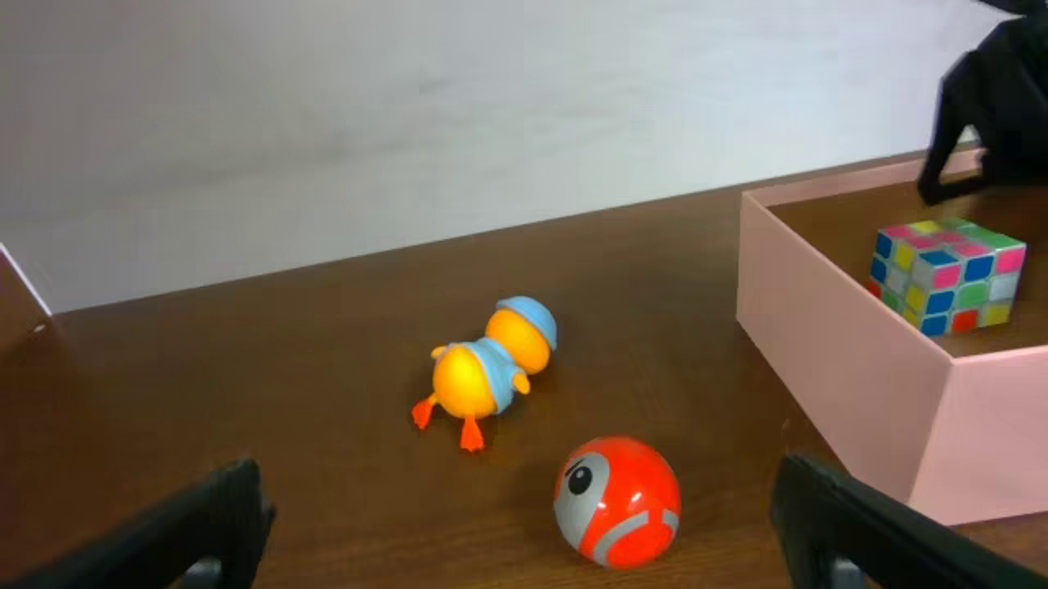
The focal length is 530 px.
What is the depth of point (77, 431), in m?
0.425
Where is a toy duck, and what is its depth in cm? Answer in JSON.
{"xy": [521, 326], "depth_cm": 37.3}
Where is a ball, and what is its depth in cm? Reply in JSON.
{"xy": [616, 493], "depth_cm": 22.6}
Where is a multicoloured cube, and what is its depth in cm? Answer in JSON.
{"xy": [947, 264], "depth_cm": 29.7}
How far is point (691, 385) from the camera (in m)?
0.350
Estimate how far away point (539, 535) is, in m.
0.275
